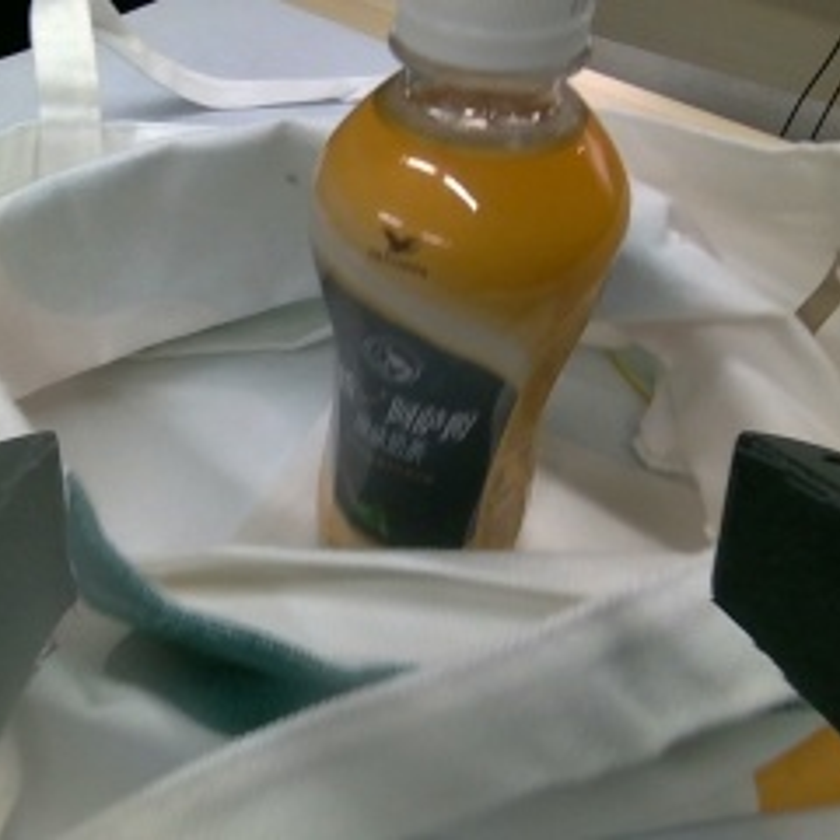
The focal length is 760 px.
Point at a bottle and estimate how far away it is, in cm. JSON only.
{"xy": [474, 194], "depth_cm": 12.0}
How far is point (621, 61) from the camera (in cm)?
164.9
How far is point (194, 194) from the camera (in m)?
0.221
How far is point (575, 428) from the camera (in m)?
0.257
